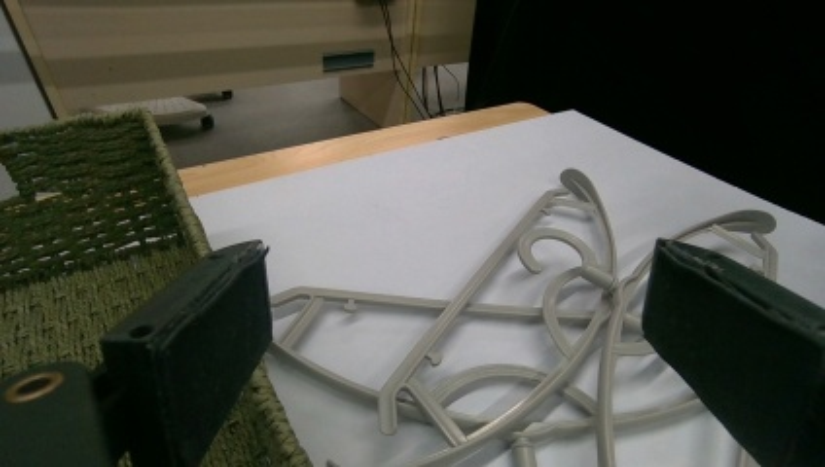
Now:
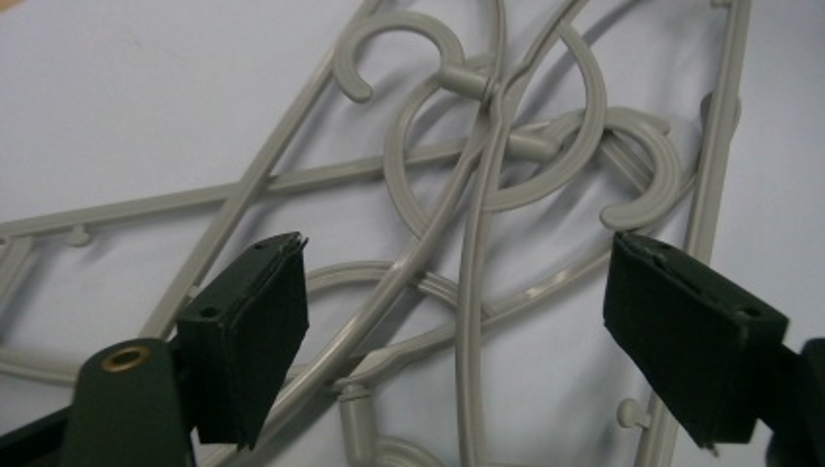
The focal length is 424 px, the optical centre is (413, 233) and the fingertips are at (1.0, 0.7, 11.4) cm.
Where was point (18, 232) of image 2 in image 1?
[319, 294]
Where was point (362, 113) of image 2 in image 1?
[520, 281]
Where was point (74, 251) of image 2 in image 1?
[338, 315]
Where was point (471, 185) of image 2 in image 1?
[602, 336]
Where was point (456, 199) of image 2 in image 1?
[592, 342]
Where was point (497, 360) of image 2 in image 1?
[617, 452]
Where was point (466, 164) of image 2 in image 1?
[598, 323]
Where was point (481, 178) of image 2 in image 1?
[610, 332]
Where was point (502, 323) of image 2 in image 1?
[620, 429]
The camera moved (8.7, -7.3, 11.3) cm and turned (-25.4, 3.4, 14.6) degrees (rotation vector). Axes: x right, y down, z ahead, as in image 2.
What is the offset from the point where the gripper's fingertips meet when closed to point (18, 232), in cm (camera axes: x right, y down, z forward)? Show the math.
Same point in image 1: (319, 294)
Lens distortion: small
With the camera's turn undone = (319, 294) rotated by (25.4, -3.4, -14.6) degrees = (284, 130)
Parallax in x = 284 − 18 = 266 px
Pixels from centre = 284 − 413 = -129 px
Depth = (focal length × move right − pixels from centre × move ahead) / parallax = (424 × 8.7 − (-129) × 11.3) / 266 = (3688.8 − (-1457.7)) / 266 = 5146.5 / 266 = 19.3 cm
Right of the camera ≈ -18.2 cm
Down from the camera ≈ 0.0 cm
Offset = (right, down, depth) − fingertips = (-18.2, 0.0, 19.3) − (1.0, 0.7, 11.4) = (-19.2, -0.7, 7.9) cm
Between the fingers? no
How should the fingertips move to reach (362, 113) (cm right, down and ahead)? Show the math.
Same point in image 1: (520, 281)
Lens distortion: small
With the camera's turn undone = (520, 281) rotated by (25.4, -3.4, -14.6) degrees = (483, 62)
Parallax in x = 483 − 362 = 121 px
Pixels from centre = 483 − 413 = 70 px
Depth = (focal length × move right − pixels from centre × move ahead) / parallax = (424 × 8.7 − 70 × 11.3) / 121 = (3688.8 − 791) / 121 = 2897.8 / 121 = 23.9 cm
Right of the camera = (x − centre x) × depth / focal length = (362 − 413) × 23.9 / 424 = -2.9 cm
Down from the camera = (y − centre y) × depth / focal length = (113 − 233) × 23.9 / 424 = -6.8 cm
Offset = (right, down, depth) − fingertips = (-2.9, -6.8, 23.9) − (1.0, 0.7, 11.4) = (-3.9, -7.5, 12.5) cm
Between the fingers? no
